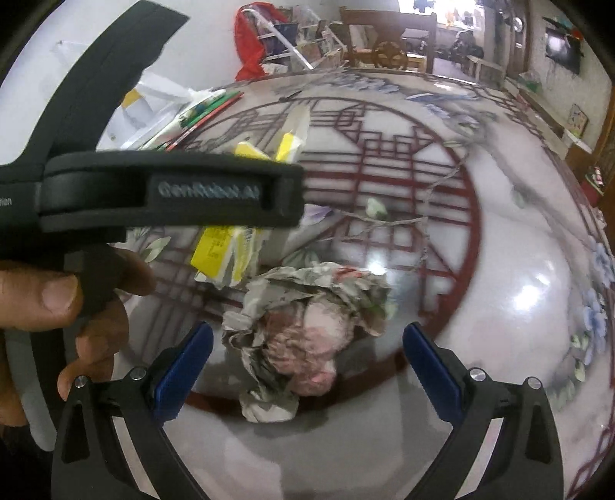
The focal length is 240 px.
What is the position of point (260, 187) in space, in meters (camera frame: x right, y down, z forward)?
(-0.014, -0.021, 0.066)

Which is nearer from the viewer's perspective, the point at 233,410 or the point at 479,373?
the point at 479,373

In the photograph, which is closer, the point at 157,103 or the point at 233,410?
the point at 233,410

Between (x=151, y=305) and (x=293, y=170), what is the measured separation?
177 millimetres

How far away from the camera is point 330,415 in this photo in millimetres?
109

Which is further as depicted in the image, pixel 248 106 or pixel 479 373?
pixel 248 106

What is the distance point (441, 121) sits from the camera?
24.2 centimetres

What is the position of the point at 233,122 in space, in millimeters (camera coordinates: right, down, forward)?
(-121, -224, 328)

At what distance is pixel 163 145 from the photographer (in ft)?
1.002

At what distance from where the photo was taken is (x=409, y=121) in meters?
0.247

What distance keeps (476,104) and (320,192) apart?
14.72 inches

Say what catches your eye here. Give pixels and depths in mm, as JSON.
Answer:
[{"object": "crumpled paper wad", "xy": [307, 327], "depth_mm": 83}]

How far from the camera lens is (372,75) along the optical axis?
377 millimetres

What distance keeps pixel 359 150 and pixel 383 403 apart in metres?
0.224

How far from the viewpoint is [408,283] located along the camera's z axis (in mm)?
142

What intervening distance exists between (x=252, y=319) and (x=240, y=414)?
2.91 inches

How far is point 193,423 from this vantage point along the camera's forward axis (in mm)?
114

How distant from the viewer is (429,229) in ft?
0.523
